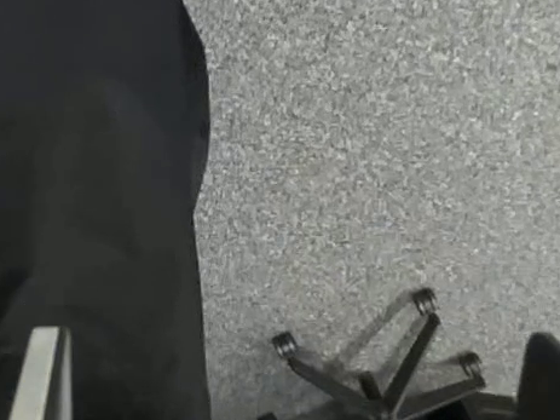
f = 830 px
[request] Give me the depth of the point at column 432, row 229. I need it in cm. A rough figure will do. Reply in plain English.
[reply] The distance between the lens and the point at column 432, row 229 is 213 cm.
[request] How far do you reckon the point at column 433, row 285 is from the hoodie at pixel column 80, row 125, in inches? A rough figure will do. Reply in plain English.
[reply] Taking depth into account, the point at column 433, row 285 and the hoodie at pixel column 80, row 125 are 75 in apart.
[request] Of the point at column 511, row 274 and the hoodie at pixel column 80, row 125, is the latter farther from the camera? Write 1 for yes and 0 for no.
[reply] 0
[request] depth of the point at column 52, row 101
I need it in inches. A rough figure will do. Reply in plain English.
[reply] The point at column 52, row 101 is at a depth of 18 in.
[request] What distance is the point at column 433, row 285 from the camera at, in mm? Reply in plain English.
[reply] The z-distance from the camera to the point at column 433, row 285 is 2280 mm.
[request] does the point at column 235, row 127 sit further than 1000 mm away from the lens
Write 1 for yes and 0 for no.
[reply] 1
